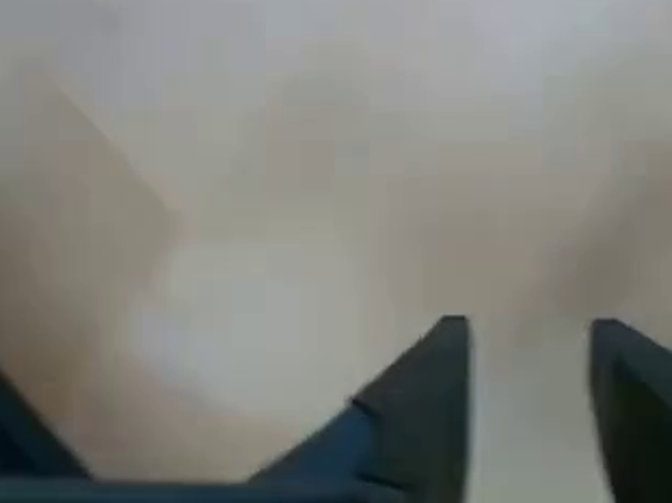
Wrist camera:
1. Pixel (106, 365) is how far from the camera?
0.159 m
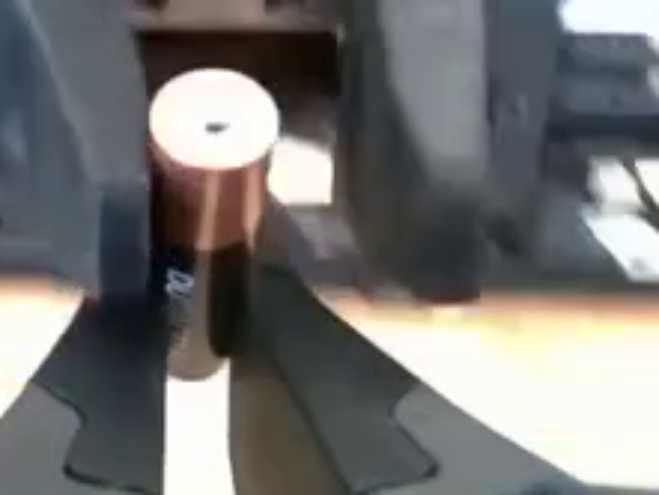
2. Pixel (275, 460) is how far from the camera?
0.084 m
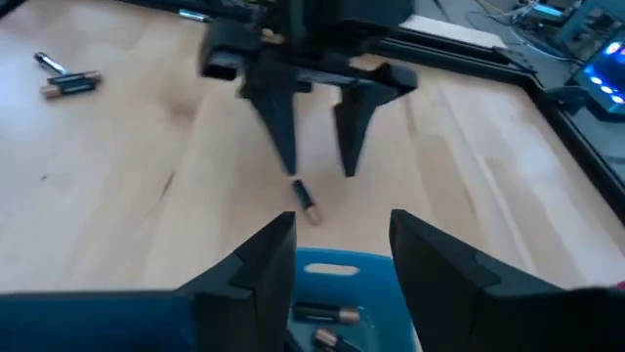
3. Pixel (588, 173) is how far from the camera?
0.407 m
